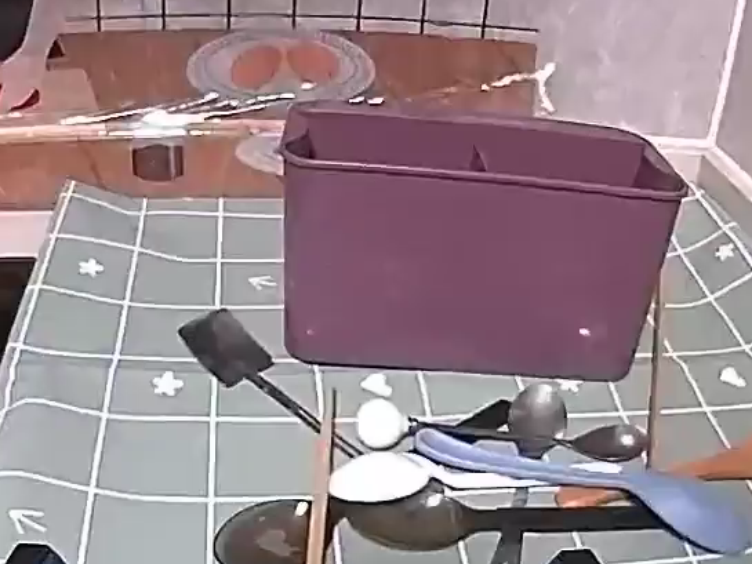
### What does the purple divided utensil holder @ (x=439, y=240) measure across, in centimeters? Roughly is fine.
18

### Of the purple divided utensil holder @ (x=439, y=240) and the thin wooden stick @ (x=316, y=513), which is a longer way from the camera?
purple divided utensil holder

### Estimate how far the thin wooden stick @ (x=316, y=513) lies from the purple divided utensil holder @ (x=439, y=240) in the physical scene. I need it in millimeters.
136

